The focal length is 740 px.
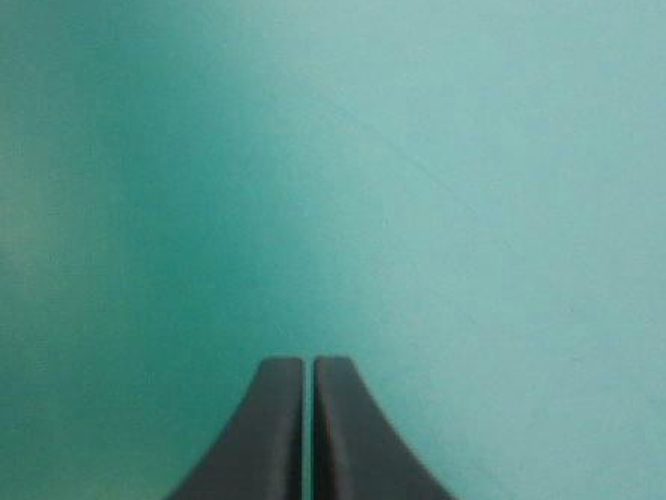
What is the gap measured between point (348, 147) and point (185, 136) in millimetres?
92

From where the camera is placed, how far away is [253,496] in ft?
0.256

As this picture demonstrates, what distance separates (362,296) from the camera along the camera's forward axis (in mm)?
379

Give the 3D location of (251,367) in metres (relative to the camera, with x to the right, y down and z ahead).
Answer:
(-0.041, 0.059, 0.374)

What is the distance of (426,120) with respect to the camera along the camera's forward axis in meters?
0.401

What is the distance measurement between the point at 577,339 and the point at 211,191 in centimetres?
20.2

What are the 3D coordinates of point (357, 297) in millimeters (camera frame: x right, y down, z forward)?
(13, 24, 379)

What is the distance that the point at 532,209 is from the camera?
38.4 cm

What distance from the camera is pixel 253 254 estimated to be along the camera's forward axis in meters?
0.389

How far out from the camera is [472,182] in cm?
39.0

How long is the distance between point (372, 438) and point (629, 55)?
1.211 feet

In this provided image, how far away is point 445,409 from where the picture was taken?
0.362m

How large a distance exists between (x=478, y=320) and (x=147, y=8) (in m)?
0.263

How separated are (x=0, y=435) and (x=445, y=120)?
282 mm

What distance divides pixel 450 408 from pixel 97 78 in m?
0.268

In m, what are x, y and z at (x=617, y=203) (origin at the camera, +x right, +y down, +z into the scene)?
(0.144, -0.024, 0.382)

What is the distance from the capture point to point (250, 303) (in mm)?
382

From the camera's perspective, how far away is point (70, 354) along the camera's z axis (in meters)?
0.382
